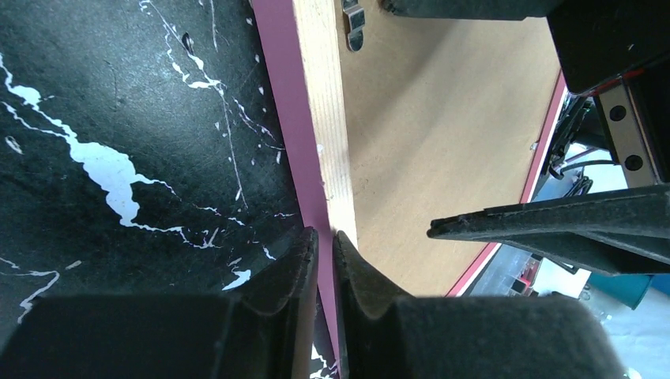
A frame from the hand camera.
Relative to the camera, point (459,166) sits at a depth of two hundred fifty-seven millimetres.
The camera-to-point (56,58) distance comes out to seventy-six millimetres.
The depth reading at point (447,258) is three hundred twenty-three millimetres.
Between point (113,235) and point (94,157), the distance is twenty-five millimetres.
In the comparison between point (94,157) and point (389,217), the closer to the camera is point (94,157).
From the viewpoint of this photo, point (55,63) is seventy-six millimetres away.
